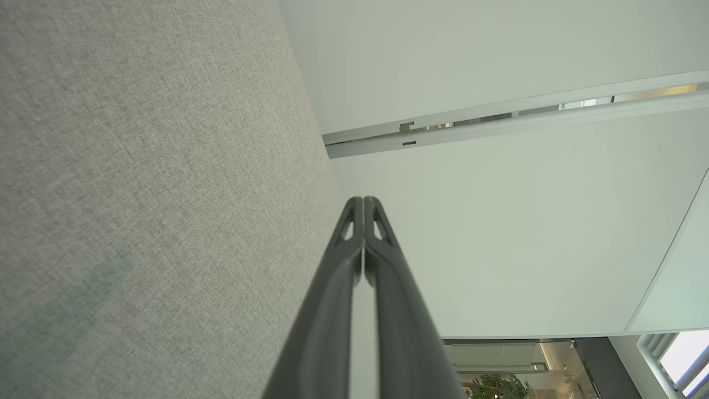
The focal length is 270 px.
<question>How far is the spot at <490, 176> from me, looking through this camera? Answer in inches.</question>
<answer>28 inches</answer>
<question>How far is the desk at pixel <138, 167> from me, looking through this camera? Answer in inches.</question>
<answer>5 inches</answer>
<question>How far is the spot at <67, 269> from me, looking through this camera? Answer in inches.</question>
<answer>4 inches</answer>
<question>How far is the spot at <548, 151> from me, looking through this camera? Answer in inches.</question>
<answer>26 inches</answer>
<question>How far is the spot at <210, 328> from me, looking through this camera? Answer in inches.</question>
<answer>6 inches</answer>
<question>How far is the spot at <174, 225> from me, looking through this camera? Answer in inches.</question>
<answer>6 inches</answer>
